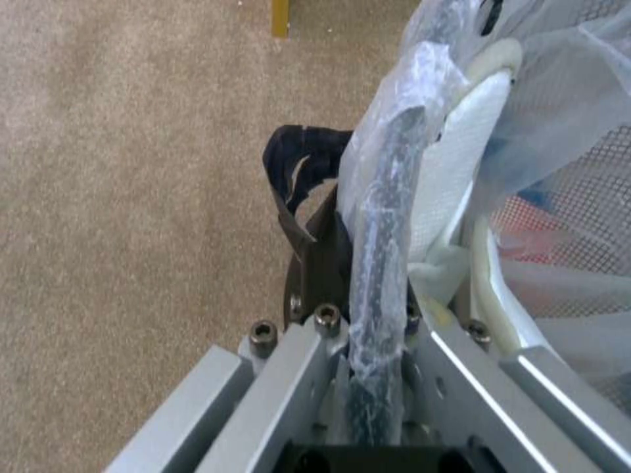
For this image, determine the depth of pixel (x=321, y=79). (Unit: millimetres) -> 512 millimetres
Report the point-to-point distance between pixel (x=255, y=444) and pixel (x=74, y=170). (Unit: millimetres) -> 477 millimetres
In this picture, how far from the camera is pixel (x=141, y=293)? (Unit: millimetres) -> 384 millimetres
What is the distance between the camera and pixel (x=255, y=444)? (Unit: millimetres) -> 64 millimetres
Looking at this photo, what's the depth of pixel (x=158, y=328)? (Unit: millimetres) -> 375 millimetres
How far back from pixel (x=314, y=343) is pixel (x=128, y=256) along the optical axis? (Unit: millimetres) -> 305 millimetres
